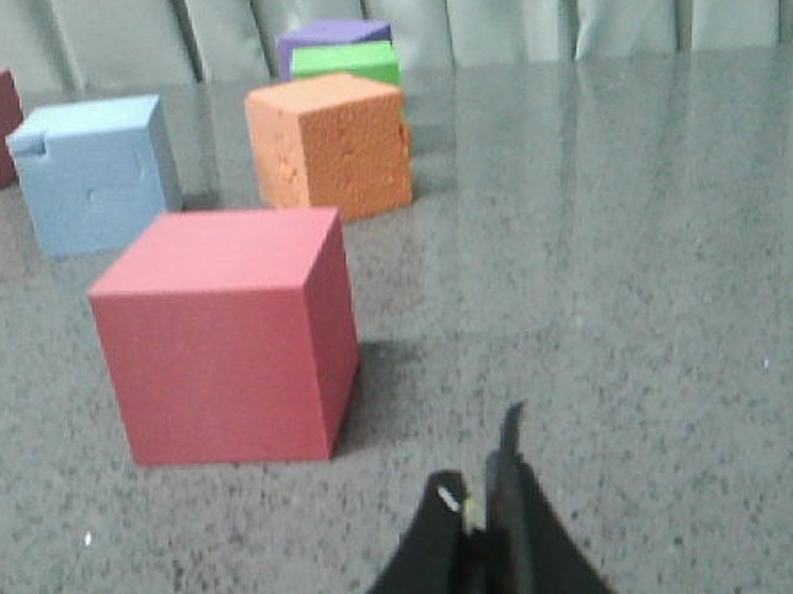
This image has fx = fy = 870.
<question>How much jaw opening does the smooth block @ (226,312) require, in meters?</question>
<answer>0.08 meters</answer>
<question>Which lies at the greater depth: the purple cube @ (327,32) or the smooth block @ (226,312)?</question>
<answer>the purple cube</answer>
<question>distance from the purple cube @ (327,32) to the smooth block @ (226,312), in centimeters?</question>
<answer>40 centimeters</answer>
